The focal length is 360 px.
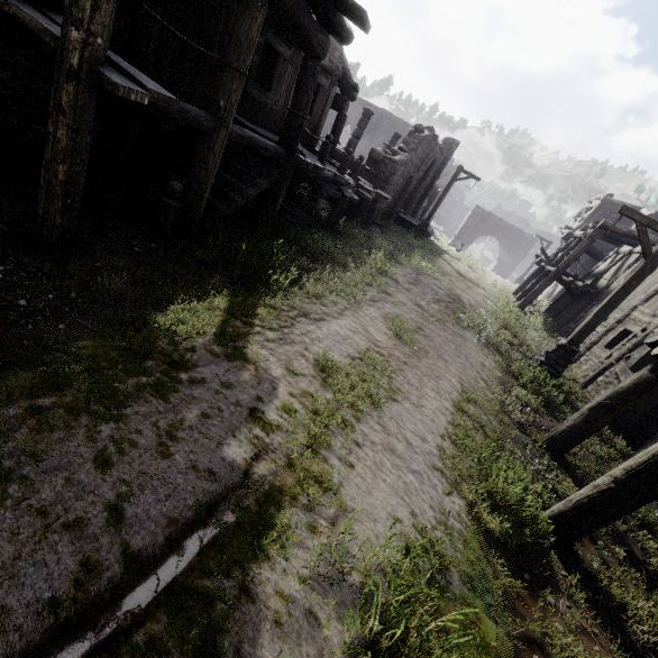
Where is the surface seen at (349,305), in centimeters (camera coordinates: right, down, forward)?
(44, -49, 776)

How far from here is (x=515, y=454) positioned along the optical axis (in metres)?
6.32

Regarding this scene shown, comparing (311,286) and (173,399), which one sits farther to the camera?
(311,286)

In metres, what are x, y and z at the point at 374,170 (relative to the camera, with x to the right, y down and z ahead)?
(1.79, -6.29, 14.27)

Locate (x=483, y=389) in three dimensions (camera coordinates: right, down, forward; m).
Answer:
(3.28, 1.28, 7.73)

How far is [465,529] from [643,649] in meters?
2.52

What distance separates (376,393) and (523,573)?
271 centimetres

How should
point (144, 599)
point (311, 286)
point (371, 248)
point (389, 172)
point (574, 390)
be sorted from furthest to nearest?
point (389, 172)
point (371, 248)
point (574, 390)
point (311, 286)
point (144, 599)

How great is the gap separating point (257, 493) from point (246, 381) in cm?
140

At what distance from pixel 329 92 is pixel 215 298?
9830mm

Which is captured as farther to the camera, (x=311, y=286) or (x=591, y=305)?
(x=591, y=305)

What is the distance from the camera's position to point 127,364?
364 cm

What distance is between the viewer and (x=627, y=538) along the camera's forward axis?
5953 millimetres

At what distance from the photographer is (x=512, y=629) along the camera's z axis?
3.61 meters

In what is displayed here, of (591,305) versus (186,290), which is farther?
(591,305)

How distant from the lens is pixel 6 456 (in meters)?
2.42

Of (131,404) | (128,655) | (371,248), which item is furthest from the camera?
(371,248)

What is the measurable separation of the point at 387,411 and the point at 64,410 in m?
3.78

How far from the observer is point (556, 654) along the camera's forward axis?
3570mm

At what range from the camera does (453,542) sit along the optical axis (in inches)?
151

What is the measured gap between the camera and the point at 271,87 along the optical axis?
31.7ft

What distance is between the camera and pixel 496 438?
20.5 feet

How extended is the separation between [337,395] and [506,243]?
41.8 m
